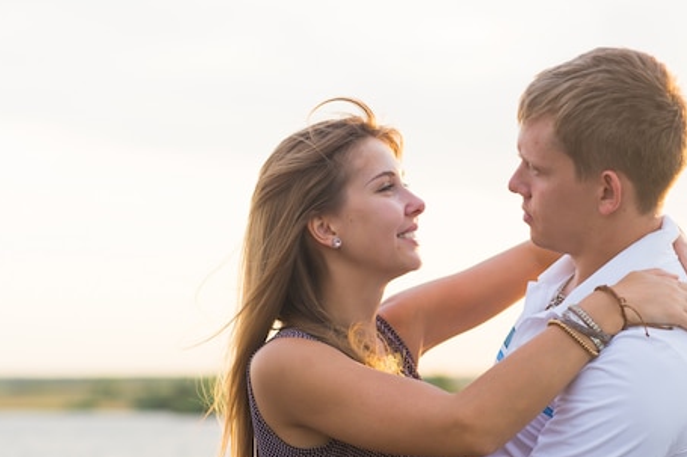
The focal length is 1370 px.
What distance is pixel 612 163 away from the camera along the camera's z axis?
326cm

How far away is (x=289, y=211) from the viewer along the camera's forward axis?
3819 mm

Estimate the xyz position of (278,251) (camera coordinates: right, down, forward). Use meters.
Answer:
(-0.18, 0.06, 3.81)

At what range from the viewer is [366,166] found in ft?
12.6

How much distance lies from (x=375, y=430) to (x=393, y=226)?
658 millimetres

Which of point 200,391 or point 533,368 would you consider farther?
point 200,391

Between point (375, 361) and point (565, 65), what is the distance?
97cm

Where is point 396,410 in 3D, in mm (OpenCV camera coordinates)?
(128, 441, 3316)

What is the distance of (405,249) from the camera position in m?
3.78

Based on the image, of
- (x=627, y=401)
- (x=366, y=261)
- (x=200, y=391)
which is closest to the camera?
(x=627, y=401)

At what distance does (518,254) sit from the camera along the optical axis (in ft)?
14.4

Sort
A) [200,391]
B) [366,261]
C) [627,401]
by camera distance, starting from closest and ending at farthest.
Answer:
[627,401], [366,261], [200,391]

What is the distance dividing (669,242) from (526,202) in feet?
1.24

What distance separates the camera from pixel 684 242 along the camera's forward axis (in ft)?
11.5

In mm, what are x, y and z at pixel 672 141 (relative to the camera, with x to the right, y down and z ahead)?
(799, -212, 3308)

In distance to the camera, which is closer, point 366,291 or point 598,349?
point 598,349

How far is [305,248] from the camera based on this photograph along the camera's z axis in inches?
153

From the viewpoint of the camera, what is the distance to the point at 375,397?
11.0ft

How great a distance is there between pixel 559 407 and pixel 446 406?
0.27m

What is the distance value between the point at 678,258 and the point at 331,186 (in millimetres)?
976

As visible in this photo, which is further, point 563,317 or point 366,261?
point 366,261

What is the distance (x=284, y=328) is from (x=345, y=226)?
0.33 metres

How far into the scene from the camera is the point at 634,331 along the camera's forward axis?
312 cm
